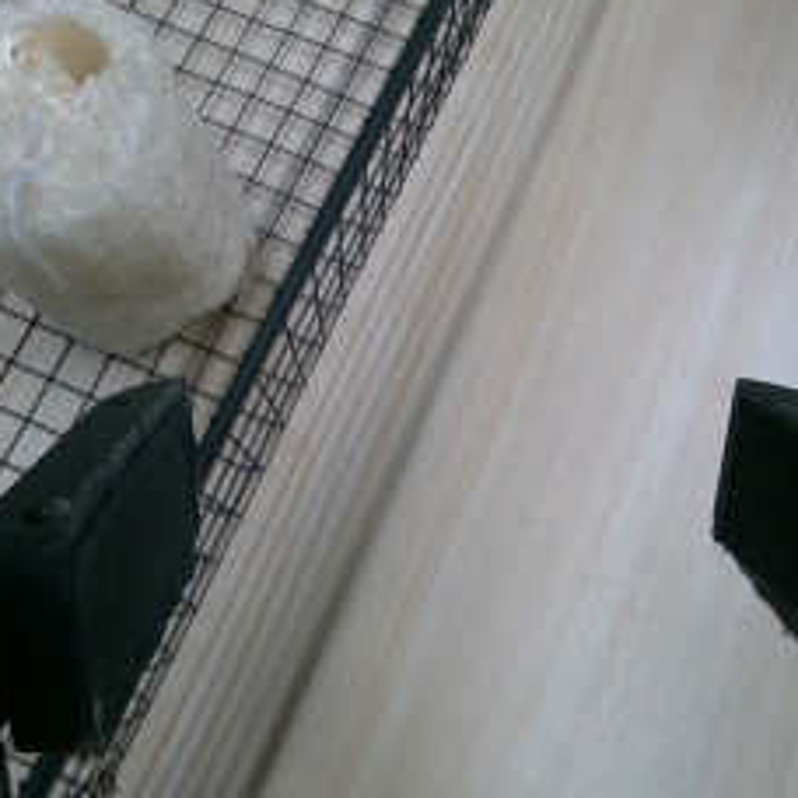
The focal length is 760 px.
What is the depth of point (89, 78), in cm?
15.1
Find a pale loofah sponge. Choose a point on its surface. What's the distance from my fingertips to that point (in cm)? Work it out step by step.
Where the fingertips would meet: pixel (457, 429), depth ≈ 11.4 cm
Pale loofah sponge: pixel (43, 162), depth ≈ 13.9 cm
Ahead = object depth − fingertip depth = 13.9 − 11.4 = 2.5 cm
Right of the fingertips ≈ -7.4 cm
Down from the fingertips ≈ -4.7 cm
Total distance = √(ahead² + right² + down²) = √(2.5² + (-7.4)² + (-4.7)²) = 9.1 cm
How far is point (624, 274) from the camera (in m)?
0.23
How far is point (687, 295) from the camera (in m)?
0.23
